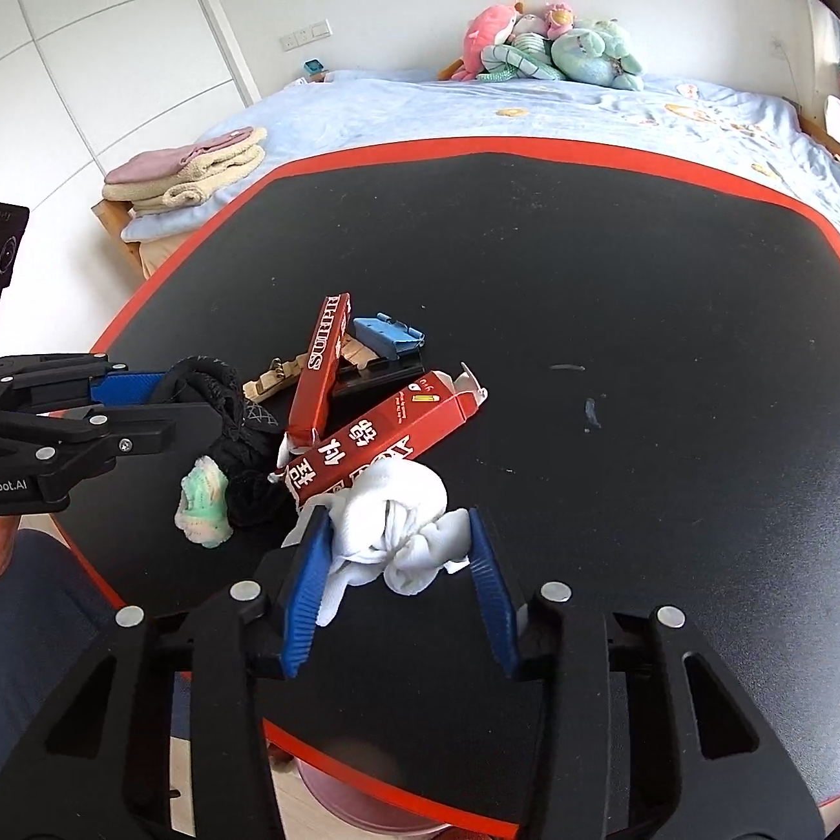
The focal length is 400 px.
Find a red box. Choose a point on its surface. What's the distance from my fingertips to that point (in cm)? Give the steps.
Where the fingertips would meet: at (400, 529), depth ~ 12.9 cm
Red box: at (428, 409), depth ~ 15.3 cm
Forward = object depth - fingertip depth = 15.3 - 12.9 = 2.4 cm
Right of the fingertips ~ 1.1 cm
Down from the fingertips ~ -4.0 cm
Total distance = sqrt(forward**2 + right**2 + down**2) = sqrt(2.4**2 + 1.1**2 + (-4.0)**2) = 4.8 cm
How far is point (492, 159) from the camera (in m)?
0.313
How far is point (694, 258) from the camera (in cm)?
18.6
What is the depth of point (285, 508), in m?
0.159
